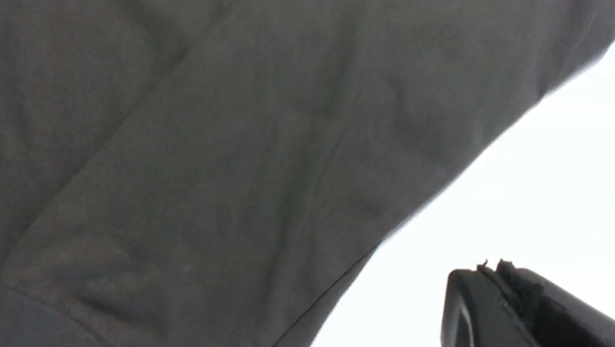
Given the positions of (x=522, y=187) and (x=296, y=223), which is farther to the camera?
(x=522, y=187)

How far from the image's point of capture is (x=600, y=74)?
346mm

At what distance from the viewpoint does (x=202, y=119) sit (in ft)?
0.911

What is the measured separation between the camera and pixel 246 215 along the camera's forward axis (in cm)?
27.2

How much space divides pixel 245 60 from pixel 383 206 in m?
0.112

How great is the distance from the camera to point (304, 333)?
0.266 metres

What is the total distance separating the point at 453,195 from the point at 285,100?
0.362 feet

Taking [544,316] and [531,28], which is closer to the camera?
[544,316]

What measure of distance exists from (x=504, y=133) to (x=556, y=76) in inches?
2.23

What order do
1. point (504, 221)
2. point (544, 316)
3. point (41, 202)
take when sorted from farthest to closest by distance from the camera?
point (504, 221) → point (41, 202) → point (544, 316)

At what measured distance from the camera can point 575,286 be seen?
309 mm

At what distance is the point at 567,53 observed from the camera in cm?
34.3

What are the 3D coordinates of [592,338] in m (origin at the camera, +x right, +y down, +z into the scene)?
(0.049, 0.028, 0.091)

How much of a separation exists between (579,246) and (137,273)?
251mm

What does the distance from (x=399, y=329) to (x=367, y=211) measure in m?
0.064

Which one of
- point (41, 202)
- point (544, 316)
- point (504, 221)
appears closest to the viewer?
point (544, 316)

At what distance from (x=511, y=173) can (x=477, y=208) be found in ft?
0.106

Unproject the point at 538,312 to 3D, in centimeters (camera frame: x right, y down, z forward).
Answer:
(4.3, 2.6, 9.9)

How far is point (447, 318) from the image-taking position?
0.117 meters

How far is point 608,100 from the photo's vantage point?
0.343 metres

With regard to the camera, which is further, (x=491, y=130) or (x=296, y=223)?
(x=491, y=130)

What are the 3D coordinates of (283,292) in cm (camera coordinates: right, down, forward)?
(-1.2, 6.1, 26.8)

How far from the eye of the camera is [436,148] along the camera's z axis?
0.307 meters
